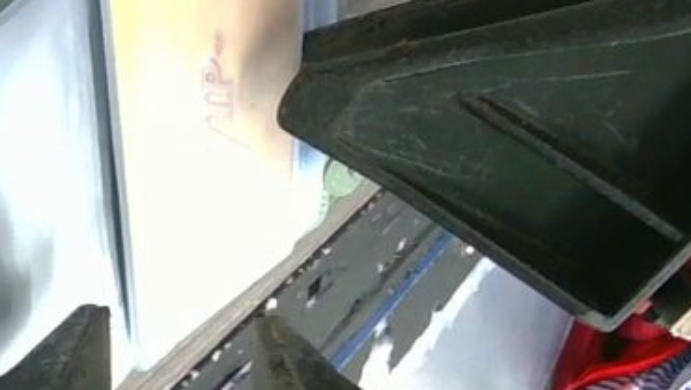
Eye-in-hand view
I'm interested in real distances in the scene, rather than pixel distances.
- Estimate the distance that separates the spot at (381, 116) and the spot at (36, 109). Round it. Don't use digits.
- seven centimetres
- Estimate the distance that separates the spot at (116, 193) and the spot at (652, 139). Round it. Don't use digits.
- ten centimetres
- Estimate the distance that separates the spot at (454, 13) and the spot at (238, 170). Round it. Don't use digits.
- six centimetres
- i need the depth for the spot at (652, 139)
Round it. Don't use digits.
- seventeen centimetres
